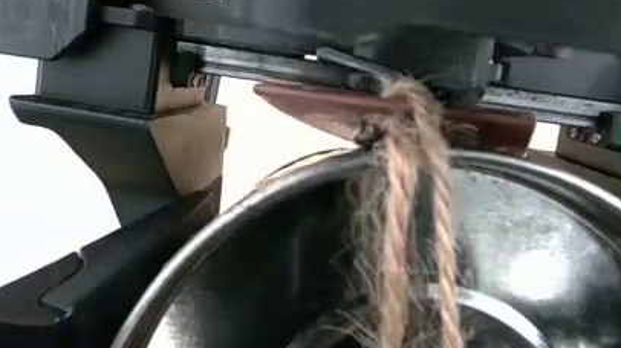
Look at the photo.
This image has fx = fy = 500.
Operator: Relative to the gripper, is the silver candle stick holder at (x=471, y=290) on the left? Yes or no?
Robot: No.
